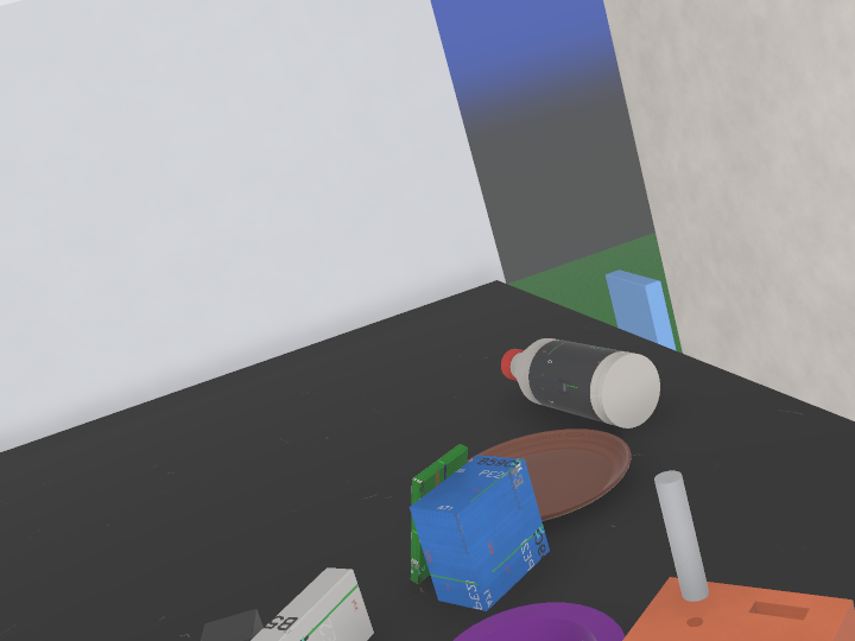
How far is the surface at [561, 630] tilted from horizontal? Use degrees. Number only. 90
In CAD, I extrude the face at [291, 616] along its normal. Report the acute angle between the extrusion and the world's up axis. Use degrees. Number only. 0
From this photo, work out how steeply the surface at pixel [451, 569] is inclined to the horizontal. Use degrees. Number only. 90
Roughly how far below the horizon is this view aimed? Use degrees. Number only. 14
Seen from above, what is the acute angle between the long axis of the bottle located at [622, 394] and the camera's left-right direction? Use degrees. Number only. 60
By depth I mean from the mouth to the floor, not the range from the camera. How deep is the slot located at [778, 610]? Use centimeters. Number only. 0.6
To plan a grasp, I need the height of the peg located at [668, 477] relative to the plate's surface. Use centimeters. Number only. 6.5
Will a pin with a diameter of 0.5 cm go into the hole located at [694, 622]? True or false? True
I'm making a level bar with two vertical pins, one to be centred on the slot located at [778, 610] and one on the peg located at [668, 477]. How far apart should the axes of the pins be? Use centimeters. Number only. 4.3
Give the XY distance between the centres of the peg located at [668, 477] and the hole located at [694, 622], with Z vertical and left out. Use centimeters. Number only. 2.4
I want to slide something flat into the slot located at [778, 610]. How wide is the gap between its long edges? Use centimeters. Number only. 0.9
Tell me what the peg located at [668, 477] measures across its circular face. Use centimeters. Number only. 1.3
